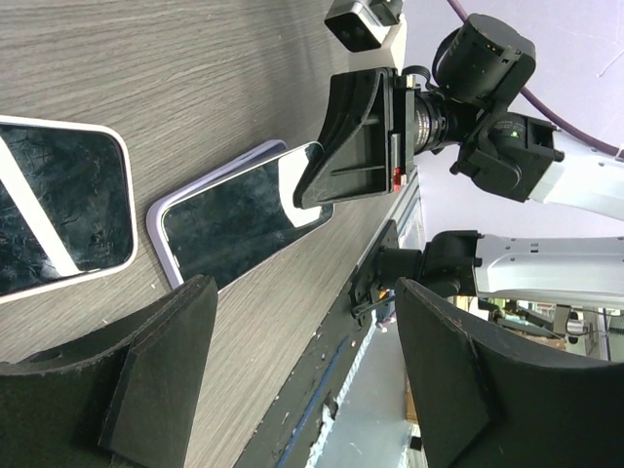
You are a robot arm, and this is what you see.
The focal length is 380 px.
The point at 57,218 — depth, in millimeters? Approximately 172mm
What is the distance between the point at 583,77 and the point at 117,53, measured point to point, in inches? Approximately 26.1in
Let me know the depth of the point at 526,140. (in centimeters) Approximately 35.1cm
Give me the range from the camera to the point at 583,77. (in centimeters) Approximately 58.5cm
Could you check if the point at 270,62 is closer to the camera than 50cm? Yes
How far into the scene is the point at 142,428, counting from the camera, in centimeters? Approximately 8.3cm
